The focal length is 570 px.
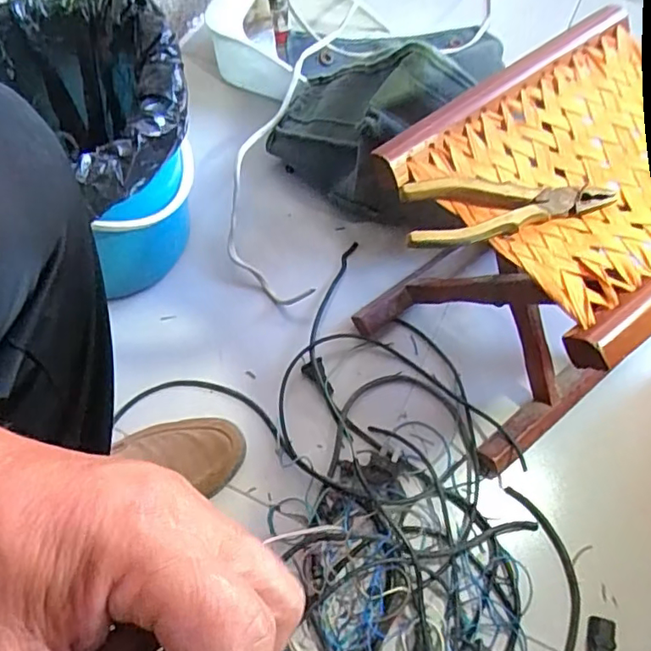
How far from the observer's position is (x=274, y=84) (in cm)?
87.8

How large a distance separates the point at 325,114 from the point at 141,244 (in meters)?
0.297

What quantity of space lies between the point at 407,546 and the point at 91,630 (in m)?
0.486

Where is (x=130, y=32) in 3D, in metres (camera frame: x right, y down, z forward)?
(-0.213, -0.319, 0.626)

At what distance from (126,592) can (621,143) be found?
505mm

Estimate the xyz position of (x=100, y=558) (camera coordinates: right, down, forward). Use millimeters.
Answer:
(-56, 58, 144)

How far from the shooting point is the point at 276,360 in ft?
2.313

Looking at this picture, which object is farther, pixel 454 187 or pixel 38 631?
pixel 454 187

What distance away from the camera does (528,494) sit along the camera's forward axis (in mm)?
630

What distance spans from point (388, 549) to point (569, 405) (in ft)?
0.874

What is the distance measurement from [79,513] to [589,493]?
61.4 centimetres

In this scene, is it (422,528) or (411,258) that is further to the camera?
(411,258)

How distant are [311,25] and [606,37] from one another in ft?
1.786

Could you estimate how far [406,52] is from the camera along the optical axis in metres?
0.610

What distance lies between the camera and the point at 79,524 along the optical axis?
0.480 feet

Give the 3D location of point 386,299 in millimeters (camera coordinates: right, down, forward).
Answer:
(75, -32, 715)

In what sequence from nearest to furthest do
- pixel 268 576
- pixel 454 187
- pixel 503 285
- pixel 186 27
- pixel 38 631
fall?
pixel 38 631, pixel 268 576, pixel 454 187, pixel 503 285, pixel 186 27

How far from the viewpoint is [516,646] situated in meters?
0.556

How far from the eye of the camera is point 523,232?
461mm

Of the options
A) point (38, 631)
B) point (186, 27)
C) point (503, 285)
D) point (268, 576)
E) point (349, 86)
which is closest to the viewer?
point (38, 631)

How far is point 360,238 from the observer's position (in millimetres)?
777

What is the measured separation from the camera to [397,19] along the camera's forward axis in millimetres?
948

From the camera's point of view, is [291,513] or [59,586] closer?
[59,586]
